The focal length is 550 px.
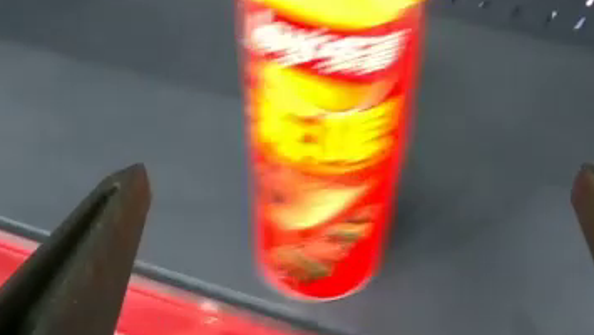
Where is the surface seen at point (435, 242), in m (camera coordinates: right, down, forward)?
(0.076, 0.041, 0.295)

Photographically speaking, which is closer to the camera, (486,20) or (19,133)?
(19,133)

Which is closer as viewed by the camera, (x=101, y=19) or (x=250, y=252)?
(x=250, y=252)

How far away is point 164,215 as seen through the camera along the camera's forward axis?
0.988 ft

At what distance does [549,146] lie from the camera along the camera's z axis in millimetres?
349

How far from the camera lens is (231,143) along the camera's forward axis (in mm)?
341

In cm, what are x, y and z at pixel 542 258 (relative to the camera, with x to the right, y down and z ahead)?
(13.4, 5.0, 29.0)

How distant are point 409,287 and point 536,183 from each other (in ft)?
0.37

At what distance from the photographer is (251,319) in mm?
262

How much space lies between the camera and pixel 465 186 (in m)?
0.32

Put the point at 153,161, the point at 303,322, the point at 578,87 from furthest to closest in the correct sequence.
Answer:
the point at 578,87, the point at 153,161, the point at 303,322

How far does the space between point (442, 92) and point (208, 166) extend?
0.17 m

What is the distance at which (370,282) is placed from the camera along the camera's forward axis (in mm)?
275

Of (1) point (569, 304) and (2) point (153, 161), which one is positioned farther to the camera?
(2) point (153, 161)

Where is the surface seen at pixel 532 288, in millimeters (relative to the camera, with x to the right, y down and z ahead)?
(123, 63, 277)

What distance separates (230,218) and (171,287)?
5.0 cm

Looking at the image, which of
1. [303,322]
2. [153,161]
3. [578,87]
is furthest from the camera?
[578,87]

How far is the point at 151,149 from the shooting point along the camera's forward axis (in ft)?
1.10

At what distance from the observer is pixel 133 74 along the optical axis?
384 mm

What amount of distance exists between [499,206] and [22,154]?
0.920ft

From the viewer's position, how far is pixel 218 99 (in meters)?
0.37

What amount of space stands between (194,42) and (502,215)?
24.7 cm

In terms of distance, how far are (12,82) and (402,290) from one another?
0.945 ft
